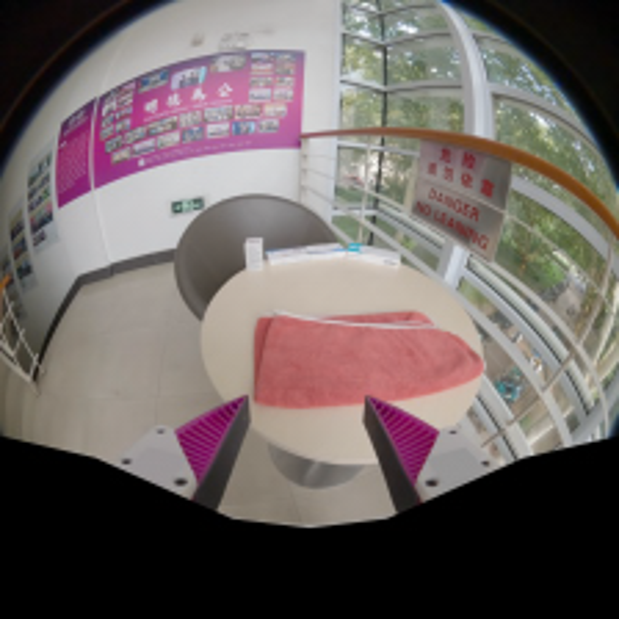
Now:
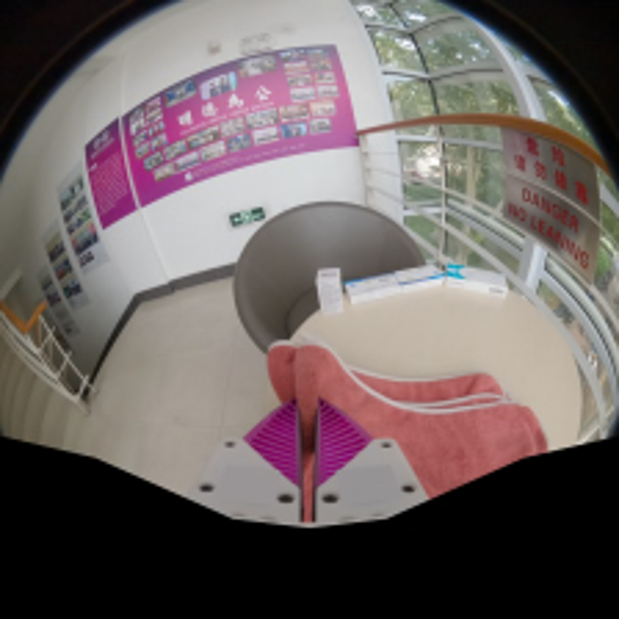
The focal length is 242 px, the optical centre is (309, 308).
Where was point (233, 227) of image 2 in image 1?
[173, 215]
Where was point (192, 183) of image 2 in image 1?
[143, 169]
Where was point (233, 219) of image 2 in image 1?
[175, 207]
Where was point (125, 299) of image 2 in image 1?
[68, 282]
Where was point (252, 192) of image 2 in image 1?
[196, 182]
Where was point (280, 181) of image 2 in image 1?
[222, 173]
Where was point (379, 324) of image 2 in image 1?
[290, 278]
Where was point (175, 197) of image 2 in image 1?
[126, 181]
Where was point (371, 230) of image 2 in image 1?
[297, 222]
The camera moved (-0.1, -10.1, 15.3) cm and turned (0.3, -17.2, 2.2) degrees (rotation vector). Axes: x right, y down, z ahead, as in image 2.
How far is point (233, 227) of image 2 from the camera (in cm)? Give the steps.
In image 1: (173, 215)
Lens distortion: too large to triangulate
Depth ~ 218.7 cm
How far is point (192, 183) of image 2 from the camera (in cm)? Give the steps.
In image 1: (143, 169)
Lens distortion: too large to triangulate
Depth ~ 185.3 cm
